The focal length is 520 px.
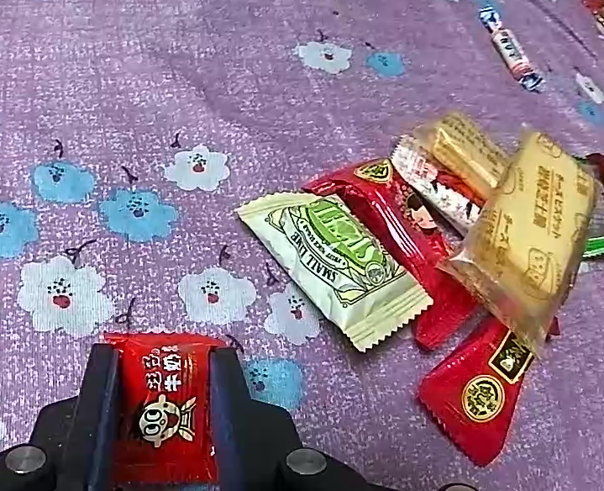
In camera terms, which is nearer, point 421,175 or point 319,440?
point 319,440

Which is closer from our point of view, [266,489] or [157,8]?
[266,489]

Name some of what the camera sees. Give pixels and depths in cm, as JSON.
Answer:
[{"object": "small red candy packet", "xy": [162, 409], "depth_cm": 11.0}, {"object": "purple floral tablecloth", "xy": [82, 51], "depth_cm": 17.6}]

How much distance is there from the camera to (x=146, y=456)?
0.107 m

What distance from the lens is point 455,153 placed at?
18.7cm

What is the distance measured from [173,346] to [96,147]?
7.8 centimetres

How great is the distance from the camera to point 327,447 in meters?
0.131

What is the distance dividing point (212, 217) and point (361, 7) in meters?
0.167

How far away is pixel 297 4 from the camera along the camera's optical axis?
24.0 cm

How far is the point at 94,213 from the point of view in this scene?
0.142 meters

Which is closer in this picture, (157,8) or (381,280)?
(381,280)

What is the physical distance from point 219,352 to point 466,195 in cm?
11.4

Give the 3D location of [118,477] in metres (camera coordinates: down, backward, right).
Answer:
(0.054, -0.104, -0.039)

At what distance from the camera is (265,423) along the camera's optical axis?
0.304ft

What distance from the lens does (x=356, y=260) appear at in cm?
13.9

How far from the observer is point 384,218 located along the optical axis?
0.517 ft

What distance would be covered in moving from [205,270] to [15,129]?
0.080 m

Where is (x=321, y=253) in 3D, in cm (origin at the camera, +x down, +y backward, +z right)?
(0.2, -14.0, 0.5)
